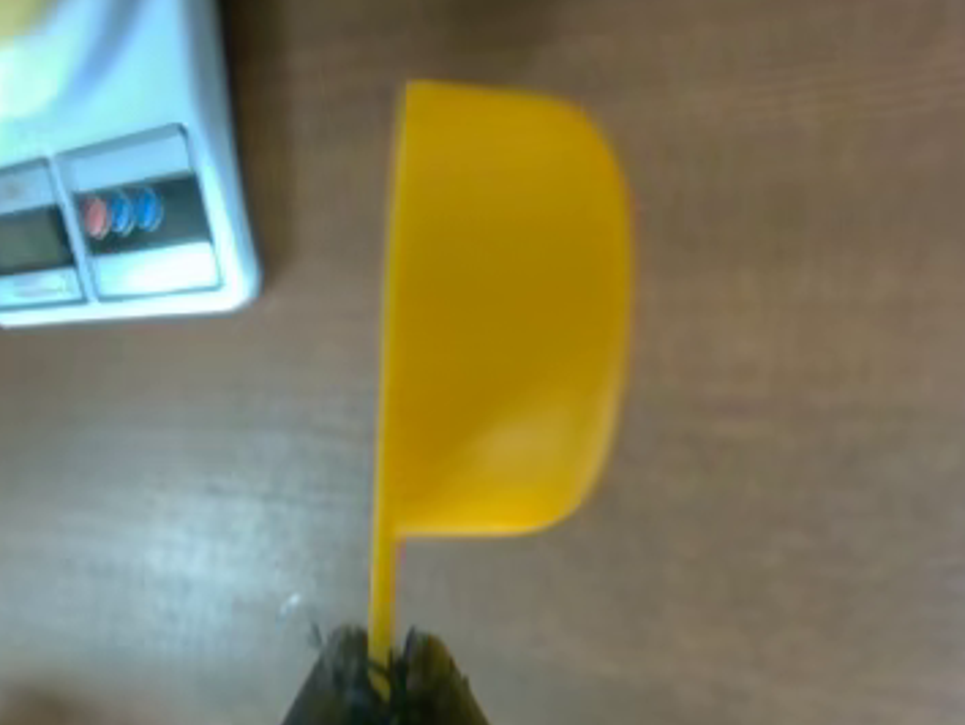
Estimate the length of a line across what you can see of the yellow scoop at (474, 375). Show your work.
Real size ~ 2.8 cm
Opposite edges: (383, 370), (620, 385)
Size in pixels = sqrt((620 - 383)**2 + (385 - 370)**2) = 237 px
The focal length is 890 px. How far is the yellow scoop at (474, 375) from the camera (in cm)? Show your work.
Depth = focal length * real size / size in pixels = 890 * 2.8 / 237 = 10.5 cm
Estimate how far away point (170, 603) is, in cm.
37.0
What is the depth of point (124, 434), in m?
0.36
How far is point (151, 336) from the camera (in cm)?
34.5
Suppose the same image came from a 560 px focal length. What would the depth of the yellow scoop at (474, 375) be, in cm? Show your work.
Depth = focal length * real size / size in pixels = 560 * 2.8 / 237 = 6.6 cm
